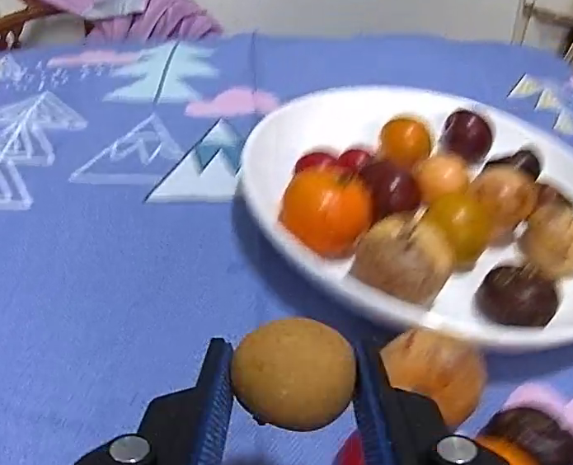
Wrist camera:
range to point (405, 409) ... 92mm
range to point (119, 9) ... 935mm
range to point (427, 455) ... 79mm
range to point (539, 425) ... 167mm
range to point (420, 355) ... 180mm
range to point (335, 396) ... 109mm
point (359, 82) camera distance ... 479mm
